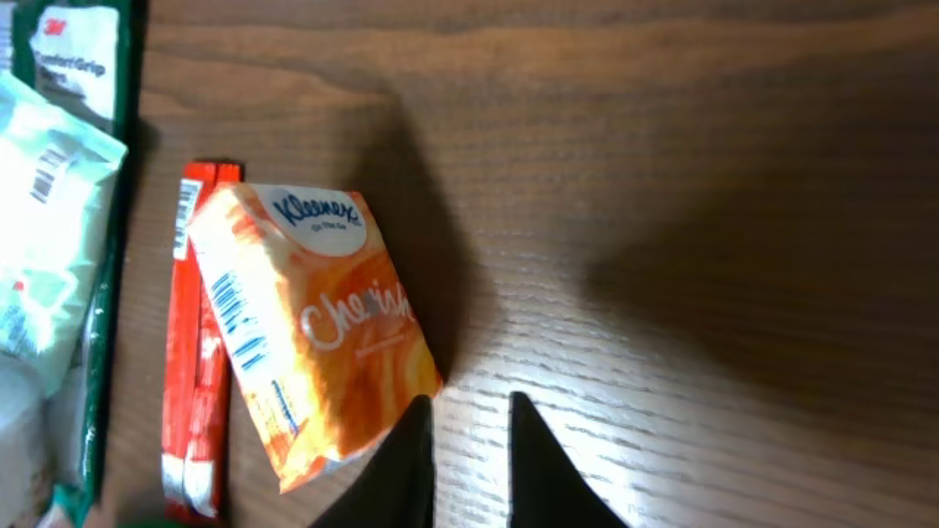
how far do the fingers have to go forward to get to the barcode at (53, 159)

about 130 mm

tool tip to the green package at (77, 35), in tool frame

180 mm to the left, 76 mm up and 167 mm forward

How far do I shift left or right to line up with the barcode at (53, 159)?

178 mm to the left

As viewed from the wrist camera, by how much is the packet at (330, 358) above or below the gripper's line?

3 mm up

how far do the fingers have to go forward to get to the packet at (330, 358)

about 22 mm

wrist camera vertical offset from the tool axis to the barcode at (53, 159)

27 mm up

